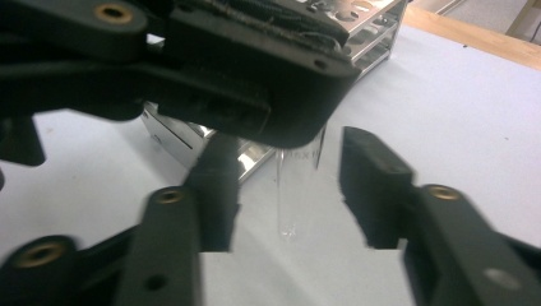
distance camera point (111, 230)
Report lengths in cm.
19.3 cm
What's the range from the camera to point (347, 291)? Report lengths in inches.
6.5 in
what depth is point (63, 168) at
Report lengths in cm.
22.7 cm
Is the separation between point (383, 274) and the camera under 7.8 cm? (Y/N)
N
